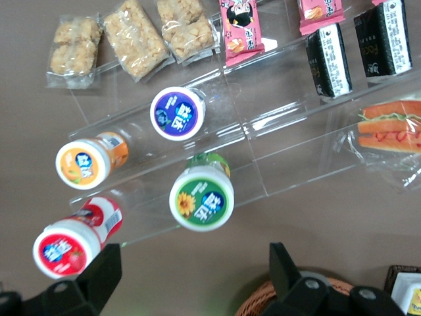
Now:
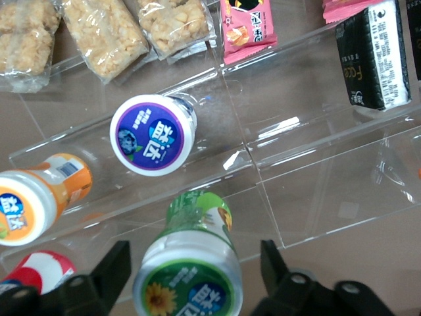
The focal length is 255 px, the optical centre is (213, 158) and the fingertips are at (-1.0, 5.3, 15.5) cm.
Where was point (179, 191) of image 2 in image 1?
[194, 155]
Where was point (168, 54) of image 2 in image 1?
[184, 59]
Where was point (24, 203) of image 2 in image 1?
[92, 159]
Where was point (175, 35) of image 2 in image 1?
[189, 45]
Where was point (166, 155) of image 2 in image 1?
[186, 126]
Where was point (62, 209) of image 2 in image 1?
[112, 167]
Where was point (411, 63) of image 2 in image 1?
[358, 64]
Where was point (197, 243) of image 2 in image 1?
[207, 170]
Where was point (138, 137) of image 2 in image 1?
[168, 114]
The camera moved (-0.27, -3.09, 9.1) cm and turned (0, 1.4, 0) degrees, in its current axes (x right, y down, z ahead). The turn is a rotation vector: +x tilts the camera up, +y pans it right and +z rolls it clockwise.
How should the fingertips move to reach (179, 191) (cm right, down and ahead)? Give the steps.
Match in image 1: (194, 155)
Lens distortion: small
Without the rotation = (194, 155) rotated by (0, -1.4, 0) degrees = (188, 155)
Shift in y = 155 - 191 = -36 px
Pixels from centre = 155 - 158 = -3 px
Depth = (focal length * move down - pixels from centre * move ahead) / shift = (255 * (-3.09) - (-3) * 9.1) / (-36) = (-787.95 - (-27.3)) / (-36) = -760.65 / (-36) = 21.1 cm
Right of the camera = (x - centre x) * depth / focal length = (179 - 213) * 21.1 / 255 = -2.8 cm
Down from the camera = (y - centre y) * depth / focal length = (191 - 158) * 21.1 / 255 = 2.7 cm
Offset = (right, down, depth) - fingertips = (-2.8, 2.7, 21.1) - (-1.0, 5.3, 15.5) = (-1.8, -2.6, 5.6) cm
Between the fingers? no
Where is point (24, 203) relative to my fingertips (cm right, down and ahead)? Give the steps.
Match in image 1: (92, 159)
Lens distortion: small
Without the rotation = (92, 159) rotated by (0, -1.4, 0) degrees = (84, 159)
Shift in x = 84 - 24 = 60 px
Pixels from centre = 84 - 213 = -129 px
Depth = (focal length * move right - pixels from centre * move ahead) / shift = (255 * (-0.27) - (-129) * 9.1) / 60 = (-68.85 - (-1173.9)) / 60 = 1105.05 / 60 = 18.4 cm
Right of the camera ~ -13.9 cm
Down from the camera ~ 3.3 cm
Offset = (right, down, depth) - fingertips = (-13.9, 3.3, 18.4) - (-1.0, 5.3, 15.5) = (-12.9, -2.0, 2.9) cm
Between the fingers? no
